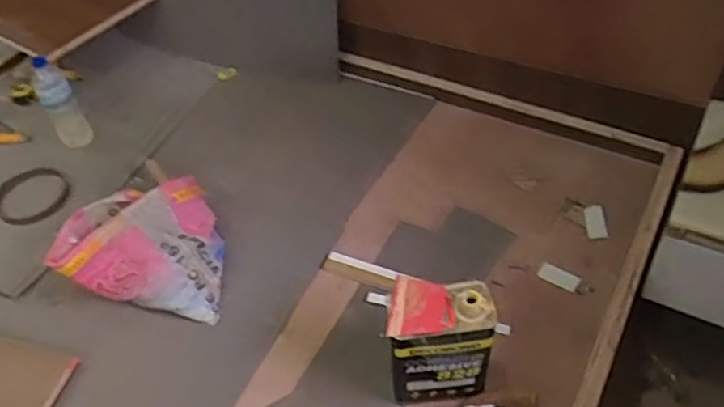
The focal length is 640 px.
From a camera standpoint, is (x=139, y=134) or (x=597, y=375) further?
(x=139, y=134)

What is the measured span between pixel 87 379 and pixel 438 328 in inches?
26.34

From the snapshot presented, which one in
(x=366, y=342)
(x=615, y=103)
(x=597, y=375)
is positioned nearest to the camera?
(x=597, y=375)

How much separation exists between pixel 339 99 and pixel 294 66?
0.473 ft

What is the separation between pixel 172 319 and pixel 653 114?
1072mm

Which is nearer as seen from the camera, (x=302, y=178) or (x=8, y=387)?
(x=8, y=387)

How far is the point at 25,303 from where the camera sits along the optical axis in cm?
132.1

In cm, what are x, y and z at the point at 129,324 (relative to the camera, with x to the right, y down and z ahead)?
(-45.6, 23.8, 126.7)

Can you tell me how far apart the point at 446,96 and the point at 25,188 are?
104.2cm

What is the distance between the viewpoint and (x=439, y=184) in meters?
1.433

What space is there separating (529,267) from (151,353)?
0.755 meters

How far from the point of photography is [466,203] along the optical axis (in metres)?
1.427

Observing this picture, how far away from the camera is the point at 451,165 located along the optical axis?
4.730ft

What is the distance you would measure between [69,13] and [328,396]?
1.204 meters

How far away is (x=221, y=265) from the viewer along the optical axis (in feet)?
4.385

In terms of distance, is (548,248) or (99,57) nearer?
(548,248)

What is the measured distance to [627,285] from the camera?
1.191 m

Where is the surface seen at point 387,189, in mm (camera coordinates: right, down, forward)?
(57, -30, 1410)

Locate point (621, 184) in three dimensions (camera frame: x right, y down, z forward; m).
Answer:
(0.579, -0.042, 1.417)

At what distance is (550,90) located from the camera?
4.745ft

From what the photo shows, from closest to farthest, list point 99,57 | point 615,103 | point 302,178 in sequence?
point 615,103, point 302,178, point 99,57

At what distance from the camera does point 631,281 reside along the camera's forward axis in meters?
1.196

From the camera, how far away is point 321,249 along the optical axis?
1.455m
